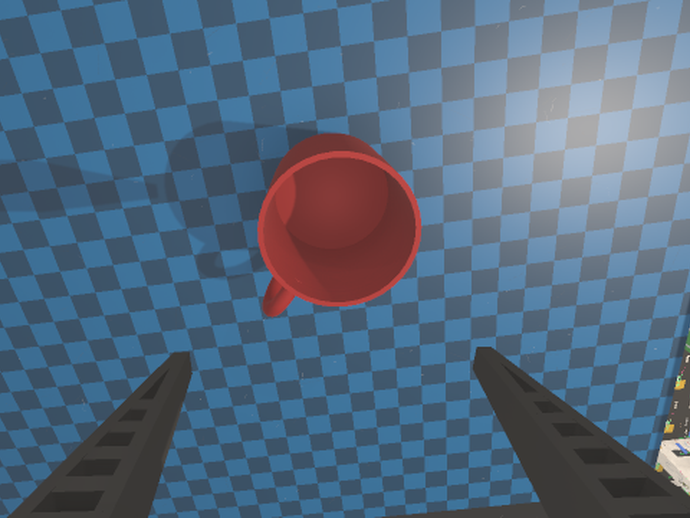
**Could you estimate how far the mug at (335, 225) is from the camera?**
30.9 centimetres

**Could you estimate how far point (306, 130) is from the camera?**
28.5 centimetres

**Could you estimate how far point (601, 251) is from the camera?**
33.9 centimetres

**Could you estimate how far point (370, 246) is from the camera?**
29.4 centimetres

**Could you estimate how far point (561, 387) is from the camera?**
38.8 centimetres

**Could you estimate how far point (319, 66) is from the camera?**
27.1 centimetres

